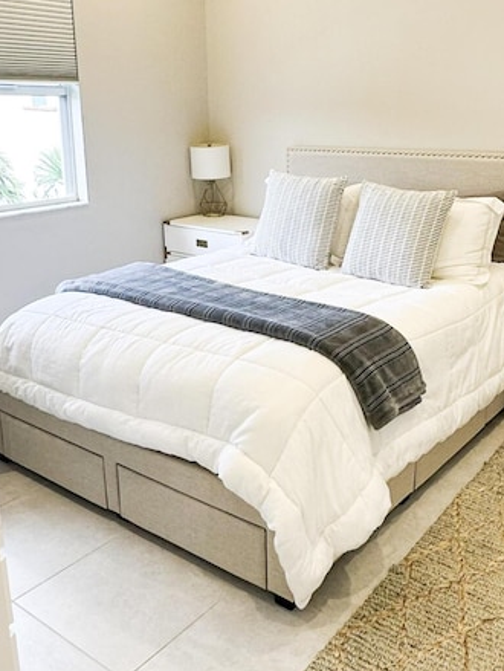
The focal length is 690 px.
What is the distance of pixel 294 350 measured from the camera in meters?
2.18

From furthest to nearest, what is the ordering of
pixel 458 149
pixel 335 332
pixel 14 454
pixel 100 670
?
pixel 458 149, pixel 14 454, pixel 335 332, pixel 100 670

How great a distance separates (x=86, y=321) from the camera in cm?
256

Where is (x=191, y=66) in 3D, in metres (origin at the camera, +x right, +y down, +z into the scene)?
(-0.38, -1.73, 4.32)

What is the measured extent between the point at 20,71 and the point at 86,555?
243 cm

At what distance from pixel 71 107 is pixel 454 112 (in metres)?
2.10

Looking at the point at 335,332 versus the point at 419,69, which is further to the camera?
the point at 419,69

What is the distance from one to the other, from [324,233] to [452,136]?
92cm

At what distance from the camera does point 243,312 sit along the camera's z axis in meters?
2.45

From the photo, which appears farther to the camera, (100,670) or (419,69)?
(419,69)

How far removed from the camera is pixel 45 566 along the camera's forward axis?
90.9 inches

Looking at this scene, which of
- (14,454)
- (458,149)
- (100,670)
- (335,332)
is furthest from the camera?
(458,149)

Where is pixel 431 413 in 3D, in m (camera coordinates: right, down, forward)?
(0.66, 0.28, 2.49)

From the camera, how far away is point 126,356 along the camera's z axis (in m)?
2.33

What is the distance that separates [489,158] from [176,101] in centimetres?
200

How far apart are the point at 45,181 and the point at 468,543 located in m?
2.89

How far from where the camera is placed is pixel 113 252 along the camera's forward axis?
4.15 m

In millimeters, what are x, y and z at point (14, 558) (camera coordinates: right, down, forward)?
(-768, 719, 2355)

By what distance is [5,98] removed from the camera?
358 cm

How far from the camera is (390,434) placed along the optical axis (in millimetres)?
2269

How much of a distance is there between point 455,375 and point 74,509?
59.8 inches

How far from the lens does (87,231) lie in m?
3.97

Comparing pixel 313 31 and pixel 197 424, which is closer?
pixel 197 424
